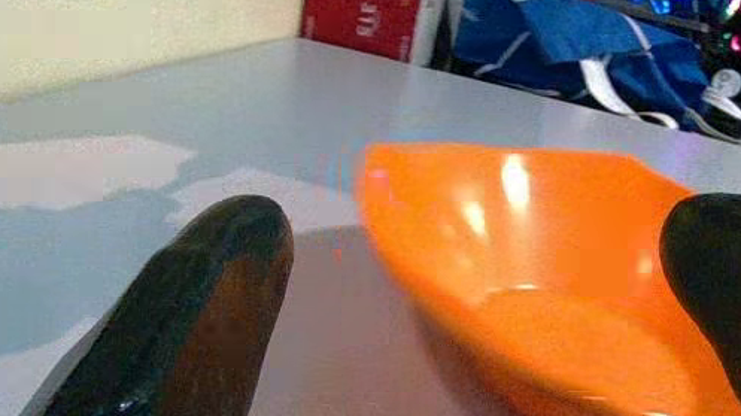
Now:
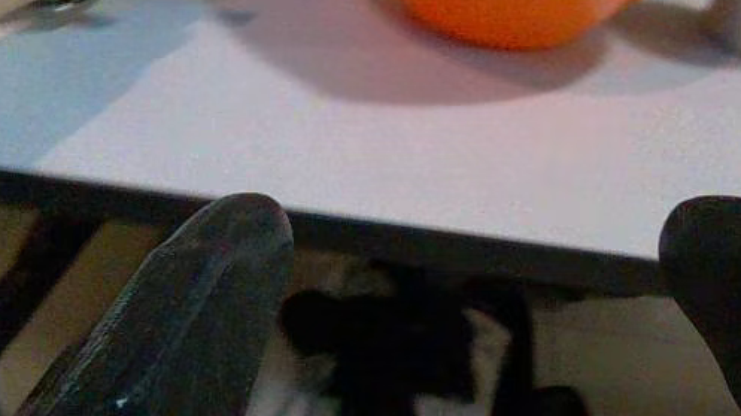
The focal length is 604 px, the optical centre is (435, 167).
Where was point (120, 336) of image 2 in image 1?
on the gripper
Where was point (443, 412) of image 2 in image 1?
out of view
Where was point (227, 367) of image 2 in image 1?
on the gripper
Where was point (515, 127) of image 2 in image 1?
out of view
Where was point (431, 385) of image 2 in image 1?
out of view
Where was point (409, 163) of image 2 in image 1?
out of view
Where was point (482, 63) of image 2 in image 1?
out of view
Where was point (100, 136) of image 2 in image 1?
out of view
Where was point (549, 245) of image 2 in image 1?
out of view
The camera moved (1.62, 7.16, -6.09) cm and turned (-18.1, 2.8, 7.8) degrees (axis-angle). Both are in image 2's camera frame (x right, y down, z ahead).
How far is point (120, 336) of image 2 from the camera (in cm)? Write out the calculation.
In image 1: it moves with the camera, so can't triangulate
Depth ≈ 6.0 cm
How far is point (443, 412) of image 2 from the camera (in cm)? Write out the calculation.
In image 1: out of view, so can't triangulate
Depth ≈ 62.3 cm
